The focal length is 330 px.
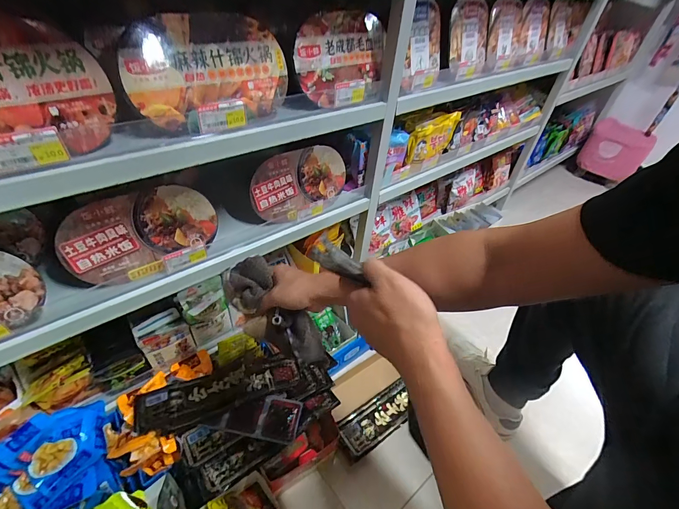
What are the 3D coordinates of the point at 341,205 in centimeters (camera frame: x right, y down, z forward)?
(0.5, -11.2, 75.1)

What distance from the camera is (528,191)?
1478 millimetres

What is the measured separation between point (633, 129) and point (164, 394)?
5.535 ft

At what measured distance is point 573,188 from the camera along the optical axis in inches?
58.08

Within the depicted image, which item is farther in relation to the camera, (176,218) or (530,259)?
(176,218)

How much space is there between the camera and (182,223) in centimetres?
55.2

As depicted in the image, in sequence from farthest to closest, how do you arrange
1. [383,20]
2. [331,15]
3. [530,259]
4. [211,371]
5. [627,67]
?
[627,67] > [211,371] > [383,20] > [331,15] > [530,259]

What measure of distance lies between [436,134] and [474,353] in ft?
1.870

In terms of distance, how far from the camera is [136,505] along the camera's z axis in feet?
1.695

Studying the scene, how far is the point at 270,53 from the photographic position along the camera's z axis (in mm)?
464

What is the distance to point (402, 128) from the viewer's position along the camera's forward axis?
78.4 cm

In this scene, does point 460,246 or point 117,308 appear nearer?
point 460,246

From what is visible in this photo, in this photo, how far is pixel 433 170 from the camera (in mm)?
878

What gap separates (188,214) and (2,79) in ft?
0.878

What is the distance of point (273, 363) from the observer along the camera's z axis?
70.5 cm

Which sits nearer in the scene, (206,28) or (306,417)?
(206,28)

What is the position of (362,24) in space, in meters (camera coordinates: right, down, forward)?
(0.035, -0.355, 0.512)

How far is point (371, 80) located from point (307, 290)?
1.292 feet

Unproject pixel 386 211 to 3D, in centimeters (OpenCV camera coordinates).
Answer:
(14.5, -13.1, 101.5)

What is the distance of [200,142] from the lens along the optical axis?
1.498 feet

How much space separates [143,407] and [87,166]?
1.468 feet

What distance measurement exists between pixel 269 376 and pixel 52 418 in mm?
362

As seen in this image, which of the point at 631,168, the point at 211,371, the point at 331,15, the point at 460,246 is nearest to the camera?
the point at 460,246
